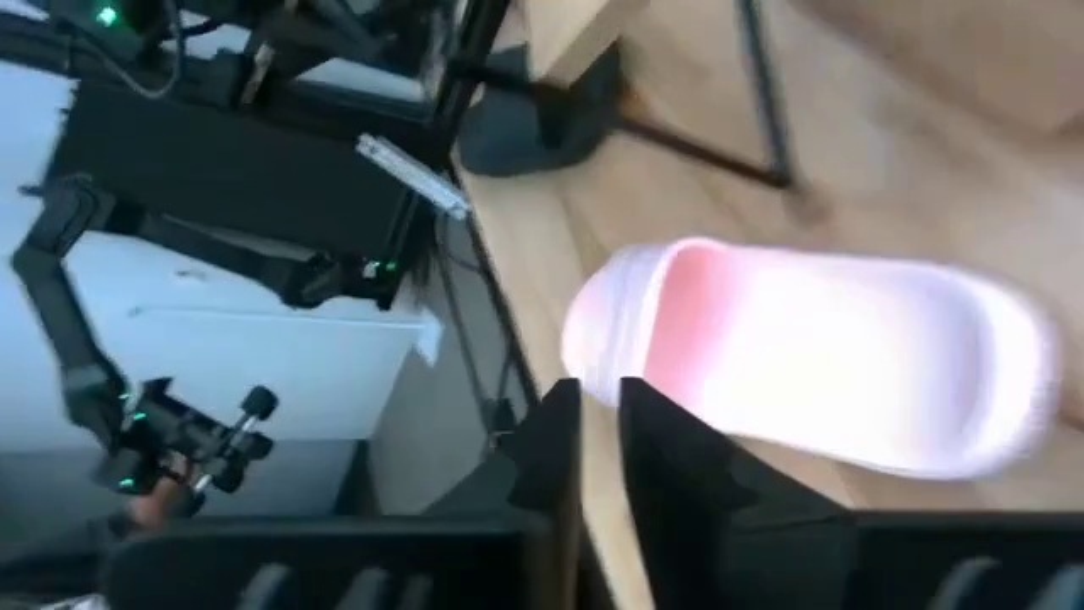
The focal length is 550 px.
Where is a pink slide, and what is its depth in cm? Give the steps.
Location: (871, 361)
Edge pixels: (794, 447), (832, 256)
Span in the image = √((832 − 794)² + (447 − 256)²) = 195 px
Actual span ≈ 9.0 cm
Distance from the camera = focal length × actual span / span in the image = 550 × 9.0 / 195 = 25.4 cm
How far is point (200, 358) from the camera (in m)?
3.14
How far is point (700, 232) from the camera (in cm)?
32.3
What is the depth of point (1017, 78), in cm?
19.9
